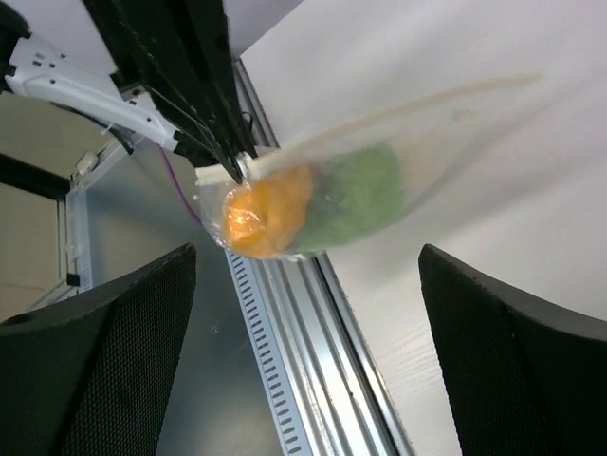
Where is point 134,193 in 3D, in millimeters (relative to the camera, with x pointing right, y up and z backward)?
(-371, 78, -789)

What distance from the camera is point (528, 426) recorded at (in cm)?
7.5

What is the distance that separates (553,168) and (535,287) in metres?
0.133

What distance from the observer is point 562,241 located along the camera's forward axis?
380 mm

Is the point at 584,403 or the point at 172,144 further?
the point at 172,144

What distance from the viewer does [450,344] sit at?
114 mm

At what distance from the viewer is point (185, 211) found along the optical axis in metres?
0.687

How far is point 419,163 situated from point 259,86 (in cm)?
36.1

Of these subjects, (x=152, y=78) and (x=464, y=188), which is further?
(x=464, y=188)

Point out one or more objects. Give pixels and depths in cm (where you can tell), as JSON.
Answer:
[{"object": "bag", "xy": [323, 205]}, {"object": "fruit", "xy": [266, 212], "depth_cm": 26.8}]

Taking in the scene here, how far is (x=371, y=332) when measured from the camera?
45.2 cm

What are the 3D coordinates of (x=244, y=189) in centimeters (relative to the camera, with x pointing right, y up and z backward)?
(-4.6, 2.9, -26.6)

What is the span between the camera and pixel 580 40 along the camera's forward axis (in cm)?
42.8

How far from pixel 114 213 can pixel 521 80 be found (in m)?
0.784

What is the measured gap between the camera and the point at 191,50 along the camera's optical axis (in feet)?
0.670

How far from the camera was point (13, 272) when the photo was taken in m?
1.337

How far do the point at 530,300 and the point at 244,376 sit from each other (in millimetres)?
493
